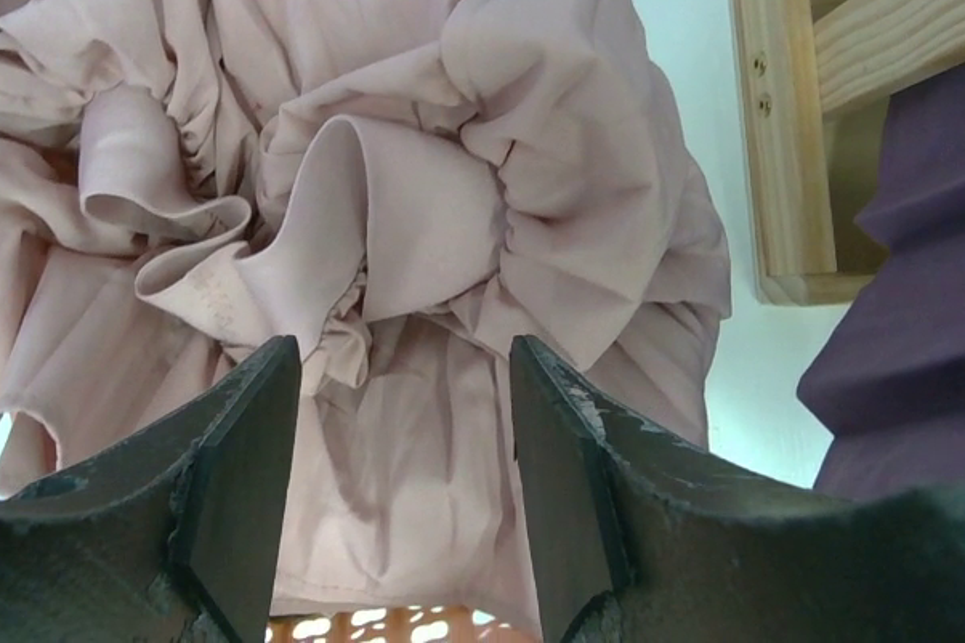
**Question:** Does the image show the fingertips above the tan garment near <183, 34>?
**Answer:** no

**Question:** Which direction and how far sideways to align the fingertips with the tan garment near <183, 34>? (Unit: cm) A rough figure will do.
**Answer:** left 7 cm

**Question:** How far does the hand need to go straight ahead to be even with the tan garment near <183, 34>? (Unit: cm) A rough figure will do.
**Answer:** around 11 cm

